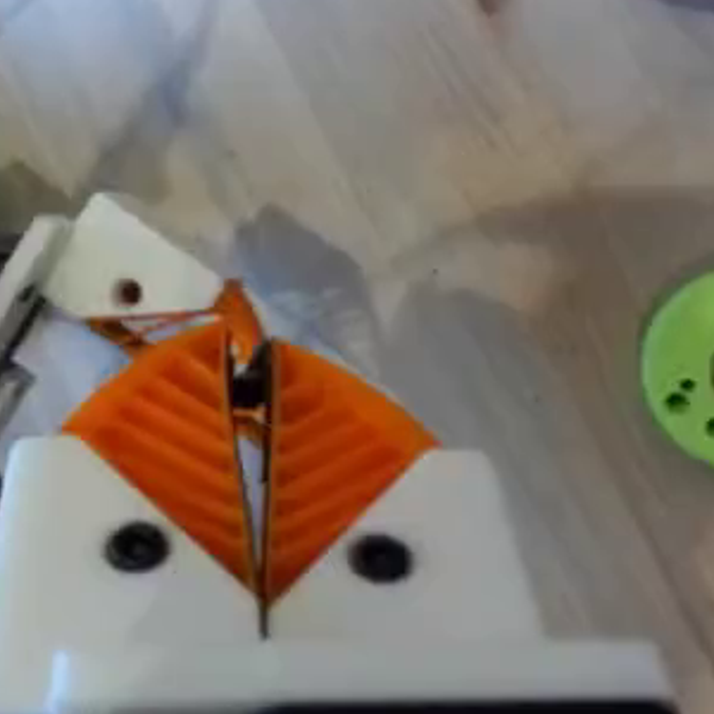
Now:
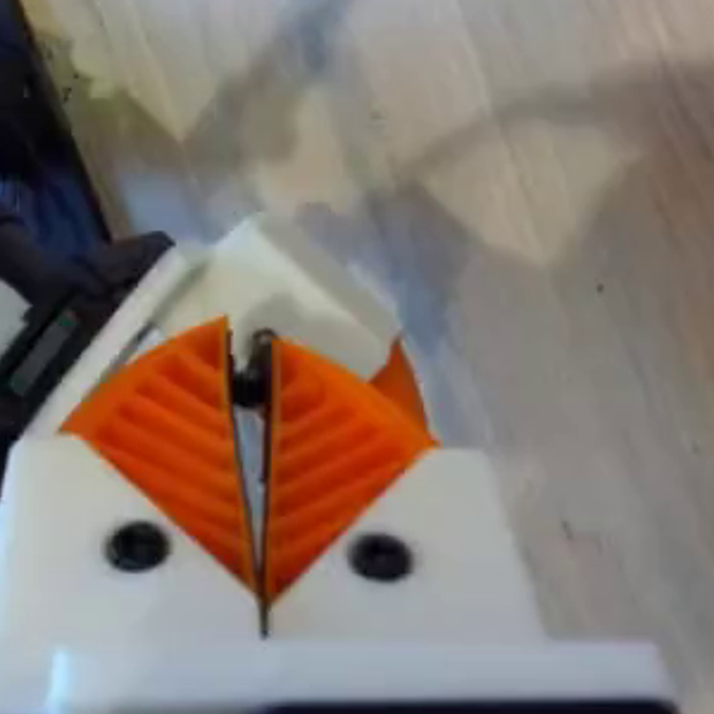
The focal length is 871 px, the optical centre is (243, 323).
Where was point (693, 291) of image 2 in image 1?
[506, 262]
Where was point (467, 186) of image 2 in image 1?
[313, 202]
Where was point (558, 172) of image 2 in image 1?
[382, 180]
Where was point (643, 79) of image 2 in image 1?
[435, 95]
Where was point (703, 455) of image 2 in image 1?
[542, 404]
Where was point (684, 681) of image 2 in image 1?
[568, 618]
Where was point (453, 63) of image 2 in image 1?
[286, 102]
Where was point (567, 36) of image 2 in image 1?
[371, 70]
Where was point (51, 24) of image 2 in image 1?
out of view
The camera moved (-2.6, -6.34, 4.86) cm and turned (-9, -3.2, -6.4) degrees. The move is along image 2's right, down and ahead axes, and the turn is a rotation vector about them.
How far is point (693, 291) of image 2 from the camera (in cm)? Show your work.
Match in image 1: (506, 262)
Lens distortion: small
With the camera's turn undone = (506, 262) rotated by (9, 3.2, 6.4) degrees = (580, 154)
Parallax in y = 154 − 291 = -137 px
Pixels from centre = 154 − 323 = -169 px
Depth = (focal length × move down − pixels from centre × move ahead) / parallax = (871 × (-6.34) − (-169) × 4.86) / (-137) = (-5522.14 − (-821.34)) / (-137) = -4700.8 / (-137) = 34.3 cm
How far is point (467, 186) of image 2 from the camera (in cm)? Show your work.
Match in image 1: (313, 202)
Lens distortion: small
With the camera's turn undone = (313, 202) rotated by (9, 3.2, 6.4) degrees = (387, 69)
Parallax in y = 69 − 186 = -117 px
Pixels from centre = 69 − 323 = -254 px
Depth = (focal length × move down − pixels from centre × move ahead) / parallax = (871 × (-6.34) − (-254) × 4.86) / (-117) = (-5522.14 − (-1234.44)) / (-117) = -4287.7 / (-117) = 36.6 cm
